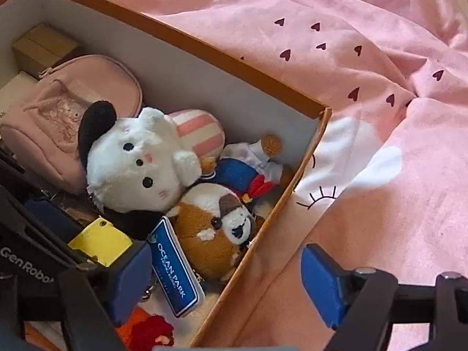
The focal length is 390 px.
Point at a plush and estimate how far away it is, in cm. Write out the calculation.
Pixel: (137, 162)
Edges: (92, 200), (167, 116)
Apparent size = √((167 - 92)² + (200 - 116)²) = 113 px
Real size ≈ 8.1 cm
Depth = focal length · real size / apparent size = 390 · 8.1 / 113 = 28.0 cm
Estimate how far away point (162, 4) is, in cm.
41.6
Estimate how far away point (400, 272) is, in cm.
21.6
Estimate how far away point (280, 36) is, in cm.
38.5
